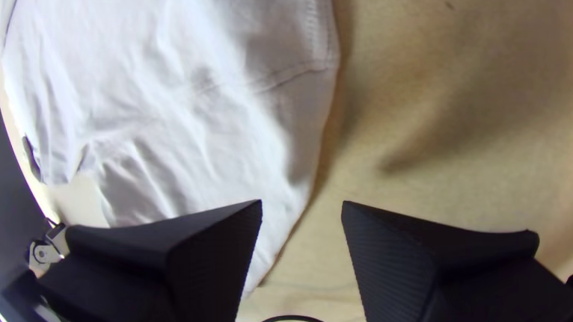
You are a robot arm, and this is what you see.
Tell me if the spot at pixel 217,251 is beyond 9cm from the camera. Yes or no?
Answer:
No
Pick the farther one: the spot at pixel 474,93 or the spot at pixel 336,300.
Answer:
spot at pixel 336,300
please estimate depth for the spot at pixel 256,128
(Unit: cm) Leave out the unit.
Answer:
12.2
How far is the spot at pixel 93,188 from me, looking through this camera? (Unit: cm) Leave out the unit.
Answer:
22.2
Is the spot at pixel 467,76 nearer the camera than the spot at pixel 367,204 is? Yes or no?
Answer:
Yes
